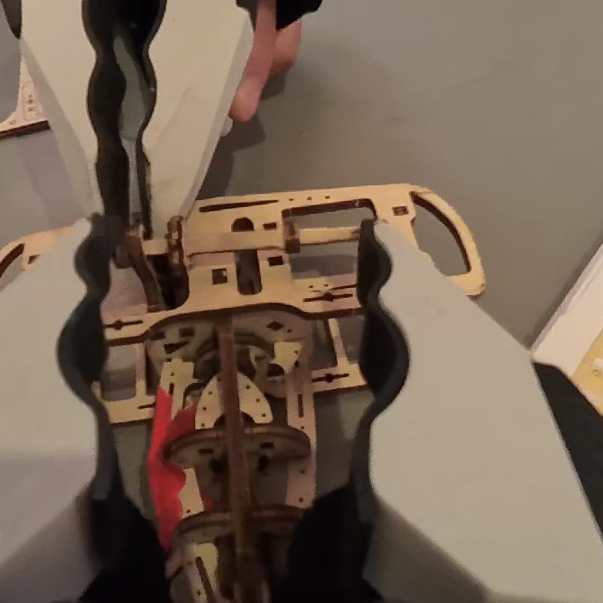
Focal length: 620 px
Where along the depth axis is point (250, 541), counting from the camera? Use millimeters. 128 mm.
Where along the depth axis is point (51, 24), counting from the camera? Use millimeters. 157 mm.
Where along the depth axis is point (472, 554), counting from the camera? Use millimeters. 68 mm.
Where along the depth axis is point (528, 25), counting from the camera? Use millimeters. 282 mm.
